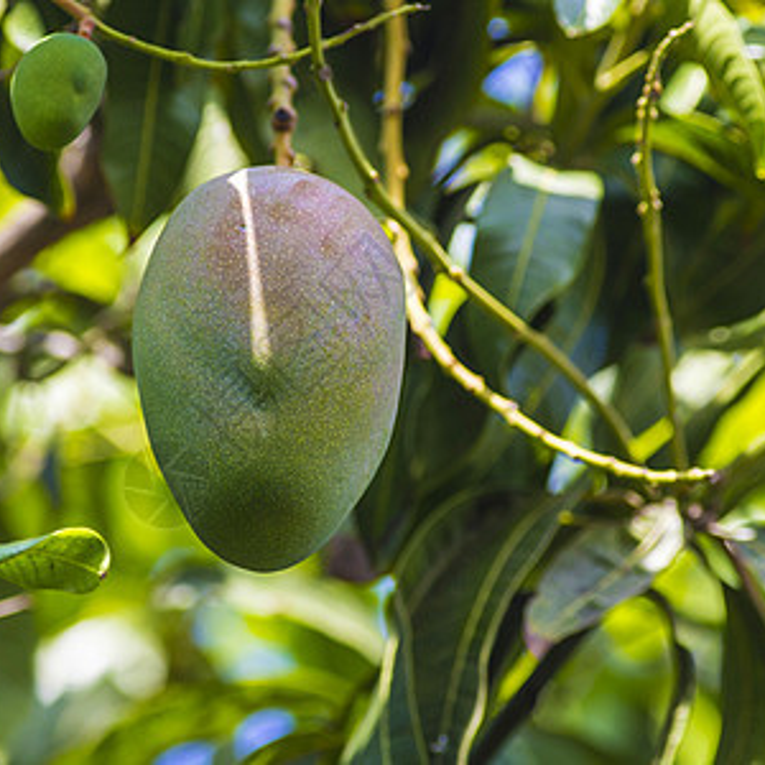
**Question:** Please verify whether the lens is less than 60 centimeters from the green leaf near column 529, row 246.
**Answer:** No.

**Question:** What's the z-distance of the unripe mango near column 271, row 358 from the camera in centimetres?
**Answer:** Approximately 56.9 centimeters.

**Question:** How far away from the viewer does pixel column 325, row 289 sit in centimetres?
**Answer:** Approximately 58.2 centimeters.

**Question:** closest to cam between pixel column 274, row 192 and the thin twig near column 659, row 240?
**Answer:** Pixel column 274, row 192.

